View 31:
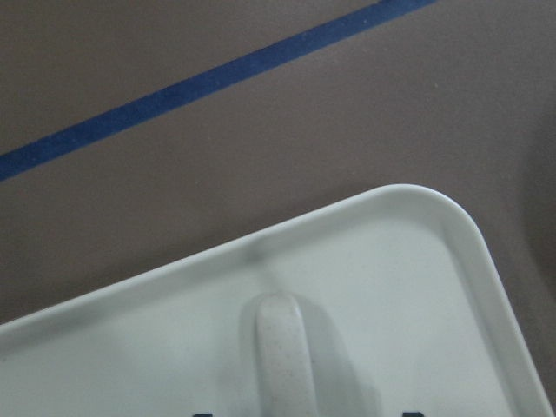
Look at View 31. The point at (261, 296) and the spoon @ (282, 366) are 0.03 m apart.
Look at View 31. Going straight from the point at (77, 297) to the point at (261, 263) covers 0.07 m.
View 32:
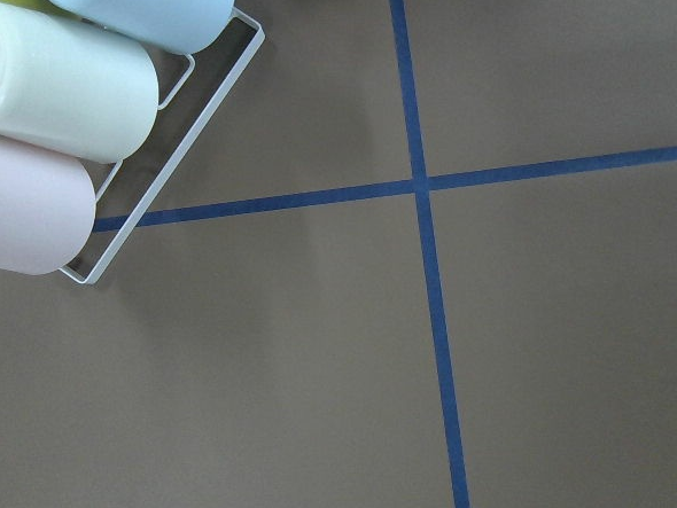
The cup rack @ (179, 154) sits 0.39 m from the camera.
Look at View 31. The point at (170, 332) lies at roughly 0.16 m from the camera.
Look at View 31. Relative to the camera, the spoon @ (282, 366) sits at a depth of 0.16 m.
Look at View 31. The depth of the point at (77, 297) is 0.15 m.
